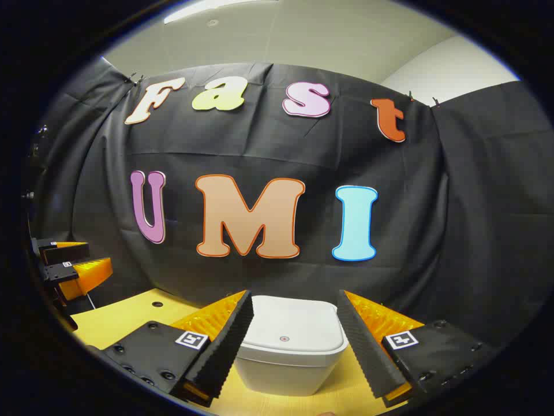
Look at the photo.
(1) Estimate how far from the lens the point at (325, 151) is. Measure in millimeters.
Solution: 600 mm.
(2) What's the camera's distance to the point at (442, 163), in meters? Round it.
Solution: It's about 0.57 m away.
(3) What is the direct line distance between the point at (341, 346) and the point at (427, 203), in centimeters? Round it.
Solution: About 68 cm apart.
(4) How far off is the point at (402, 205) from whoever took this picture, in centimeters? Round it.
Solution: Around 58 cm.
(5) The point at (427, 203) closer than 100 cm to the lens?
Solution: Yes.
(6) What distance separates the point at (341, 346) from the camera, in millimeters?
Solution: The camera is 195 mm from the point at (341, 346).
